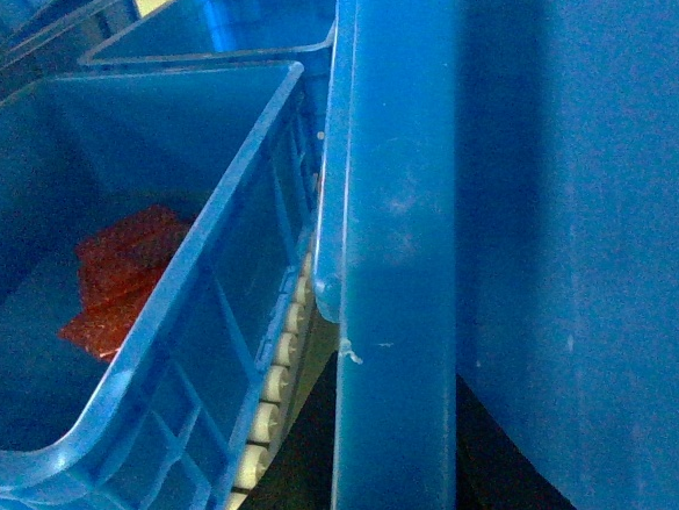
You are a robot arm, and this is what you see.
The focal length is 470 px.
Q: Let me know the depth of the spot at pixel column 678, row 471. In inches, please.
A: The depth of the spot at pixel column 678, row 471 is 6.9 inches.
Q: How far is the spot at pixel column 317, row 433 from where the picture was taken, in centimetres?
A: From the viewpoint of this photo, the spot at pixel column 317, row 433 is 7.4 centimetres away.
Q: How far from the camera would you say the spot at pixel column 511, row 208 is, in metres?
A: The spot at pixel column 511, row 208 lies at roughly 0.228 metres from the camera.
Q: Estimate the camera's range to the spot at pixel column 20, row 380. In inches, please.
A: The depth of the spot at pixel column 20, row 380 is 16.0 inches.
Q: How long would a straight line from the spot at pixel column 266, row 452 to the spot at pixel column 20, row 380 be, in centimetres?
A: From the spot at pixel column 266, row 452 to the spot at pixel column 20, row 380 it is 23.3 centimetres.
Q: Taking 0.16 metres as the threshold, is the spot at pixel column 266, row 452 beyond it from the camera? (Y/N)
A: Y
